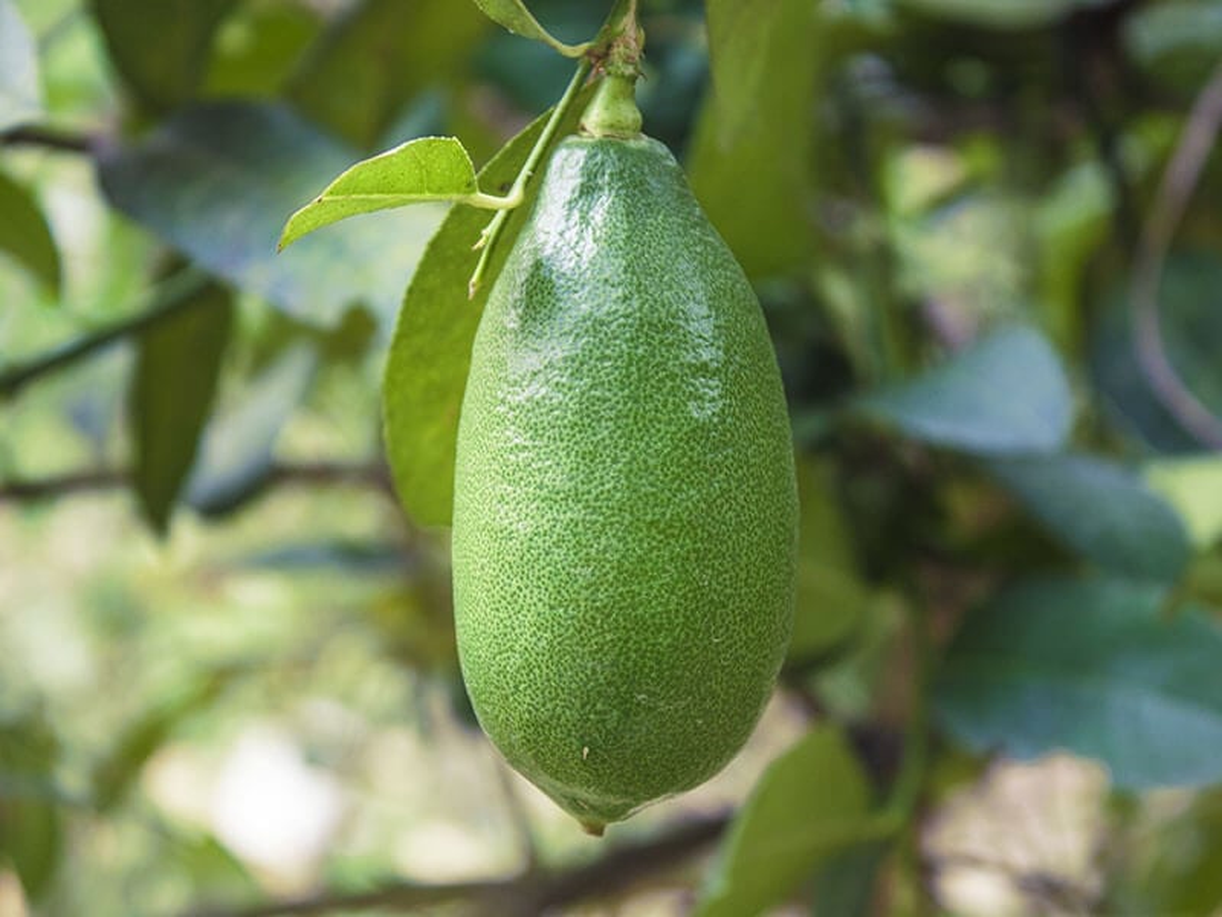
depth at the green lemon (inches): 11.1
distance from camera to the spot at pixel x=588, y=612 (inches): 11.0
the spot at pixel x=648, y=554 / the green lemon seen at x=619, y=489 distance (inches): 0.4
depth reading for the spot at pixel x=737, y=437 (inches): 11.3
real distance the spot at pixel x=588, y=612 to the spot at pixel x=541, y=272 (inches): 2.0
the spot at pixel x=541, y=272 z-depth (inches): 11.6
